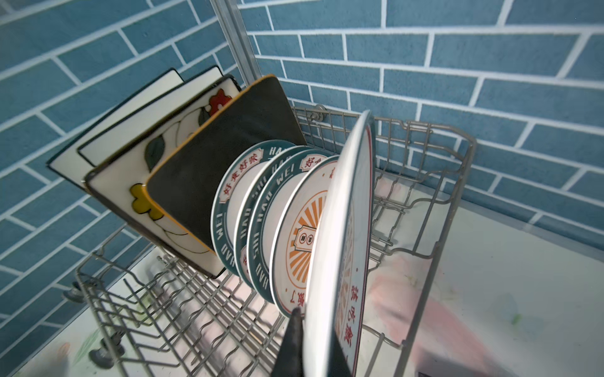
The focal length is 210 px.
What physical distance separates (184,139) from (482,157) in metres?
0.405

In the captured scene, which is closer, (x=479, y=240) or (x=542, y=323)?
(x=542, y=323)

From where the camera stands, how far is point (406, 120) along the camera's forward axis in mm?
333

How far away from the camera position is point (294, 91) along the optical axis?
18.10 inches

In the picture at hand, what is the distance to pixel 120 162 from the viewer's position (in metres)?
0.217

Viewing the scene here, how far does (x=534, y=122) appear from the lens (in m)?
0.240

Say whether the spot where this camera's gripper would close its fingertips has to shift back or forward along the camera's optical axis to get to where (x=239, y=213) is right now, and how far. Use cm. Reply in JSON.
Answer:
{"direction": "forward", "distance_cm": 11.0}

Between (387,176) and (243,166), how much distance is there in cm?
27.8

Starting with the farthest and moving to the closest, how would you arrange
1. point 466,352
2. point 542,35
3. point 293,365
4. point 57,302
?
point 57,302
point 466,352
point 542,35
point 293,365

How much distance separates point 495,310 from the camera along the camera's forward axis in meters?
0.246

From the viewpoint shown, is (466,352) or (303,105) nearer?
(466,352)

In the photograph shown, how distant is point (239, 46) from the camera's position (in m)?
0.433

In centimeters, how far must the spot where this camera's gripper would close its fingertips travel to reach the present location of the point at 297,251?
12.3

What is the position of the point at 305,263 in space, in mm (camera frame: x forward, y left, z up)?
(230, -1, -69)

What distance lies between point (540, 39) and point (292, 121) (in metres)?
0.267

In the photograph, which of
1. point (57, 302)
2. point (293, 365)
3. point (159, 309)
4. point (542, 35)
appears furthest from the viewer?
point (57, 302)

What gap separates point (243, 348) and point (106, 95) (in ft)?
1.326

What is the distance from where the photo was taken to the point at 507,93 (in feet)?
0.780

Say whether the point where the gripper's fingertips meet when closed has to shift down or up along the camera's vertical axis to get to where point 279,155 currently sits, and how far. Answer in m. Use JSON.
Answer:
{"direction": "up", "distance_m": 0.090}

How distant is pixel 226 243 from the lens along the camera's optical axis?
238 mm

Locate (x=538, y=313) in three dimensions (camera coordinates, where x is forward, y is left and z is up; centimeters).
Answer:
(23.6, -26.1, -12.3)

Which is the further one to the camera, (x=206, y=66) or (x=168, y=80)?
(x=206, y=66)

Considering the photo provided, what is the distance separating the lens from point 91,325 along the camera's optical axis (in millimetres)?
355

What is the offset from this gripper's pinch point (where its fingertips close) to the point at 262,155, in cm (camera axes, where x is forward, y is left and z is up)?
(15.6, 5.0, 9.4)

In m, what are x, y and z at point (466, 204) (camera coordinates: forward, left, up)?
(0.336, -0.255, -0.014)

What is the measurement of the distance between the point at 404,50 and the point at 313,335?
1.072 feet

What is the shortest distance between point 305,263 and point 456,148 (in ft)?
0.898
